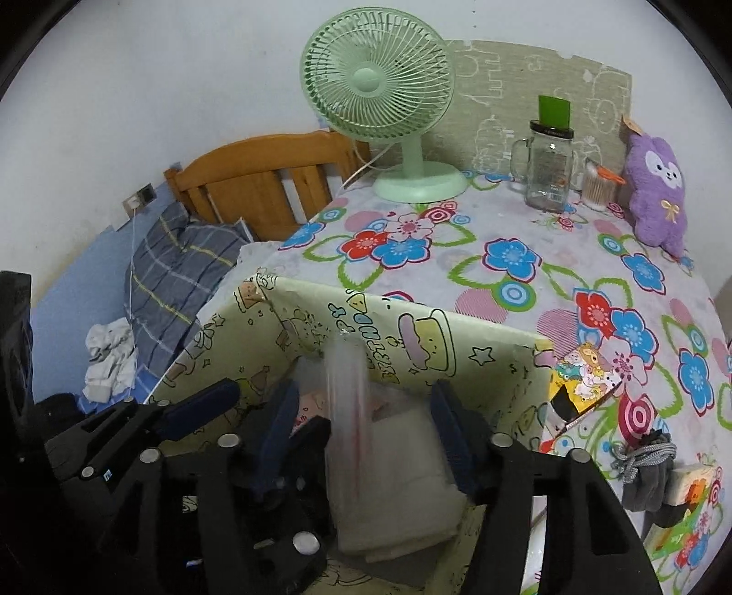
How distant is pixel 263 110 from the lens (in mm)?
578

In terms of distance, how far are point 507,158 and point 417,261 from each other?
355 mm

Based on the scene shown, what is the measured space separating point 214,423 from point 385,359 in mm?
131

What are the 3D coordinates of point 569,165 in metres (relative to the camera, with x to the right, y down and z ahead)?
(0.312, -0.224, 0.297)

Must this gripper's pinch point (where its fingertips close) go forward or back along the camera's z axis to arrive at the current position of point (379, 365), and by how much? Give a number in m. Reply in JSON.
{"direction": "forward", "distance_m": 0.058}

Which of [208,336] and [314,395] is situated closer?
[208,336]

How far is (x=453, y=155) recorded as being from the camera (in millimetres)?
500

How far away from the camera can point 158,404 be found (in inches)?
4.44

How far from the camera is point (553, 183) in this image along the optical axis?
1.055 feet

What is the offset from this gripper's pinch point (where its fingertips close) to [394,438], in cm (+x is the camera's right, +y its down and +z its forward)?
(1.7, 3.6, 2.3)

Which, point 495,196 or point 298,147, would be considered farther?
point 298,147

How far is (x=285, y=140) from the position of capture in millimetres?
599

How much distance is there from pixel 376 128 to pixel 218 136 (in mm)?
694

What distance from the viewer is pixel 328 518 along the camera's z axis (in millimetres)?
135

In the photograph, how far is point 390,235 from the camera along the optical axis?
14.69 inches

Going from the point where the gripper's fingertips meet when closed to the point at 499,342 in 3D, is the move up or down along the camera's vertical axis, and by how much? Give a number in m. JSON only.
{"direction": "up", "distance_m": 0.023}

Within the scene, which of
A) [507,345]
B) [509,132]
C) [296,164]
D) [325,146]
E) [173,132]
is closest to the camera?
[507,345]

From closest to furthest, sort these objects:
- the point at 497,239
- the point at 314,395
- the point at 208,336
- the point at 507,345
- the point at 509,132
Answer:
1. the point at 507,345
2. the point at 208,336
3. the point at 314,395
4. the point at 497,239
5. the point at 509,132

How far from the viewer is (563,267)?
0.273 metres

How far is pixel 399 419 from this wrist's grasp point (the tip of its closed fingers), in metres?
0.049

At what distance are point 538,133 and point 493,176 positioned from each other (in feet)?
0.588

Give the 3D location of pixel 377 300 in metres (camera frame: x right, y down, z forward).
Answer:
(0.008, -0.007, 0.151)

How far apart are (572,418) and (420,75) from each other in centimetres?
38.6

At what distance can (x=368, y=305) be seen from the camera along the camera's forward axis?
15.5 centimetres

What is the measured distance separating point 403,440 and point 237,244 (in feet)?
2.824

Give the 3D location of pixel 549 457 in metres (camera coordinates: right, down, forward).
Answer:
(0.060, 0.046, 0.067)
